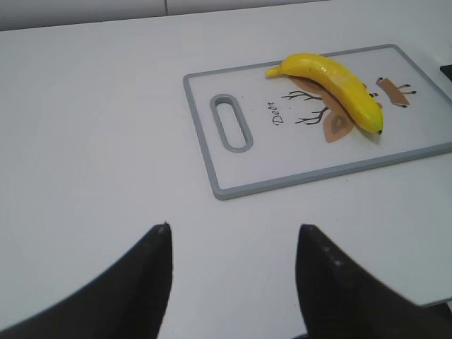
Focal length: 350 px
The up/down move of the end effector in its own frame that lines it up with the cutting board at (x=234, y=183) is 10cm down.
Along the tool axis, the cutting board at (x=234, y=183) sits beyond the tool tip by 27cm.
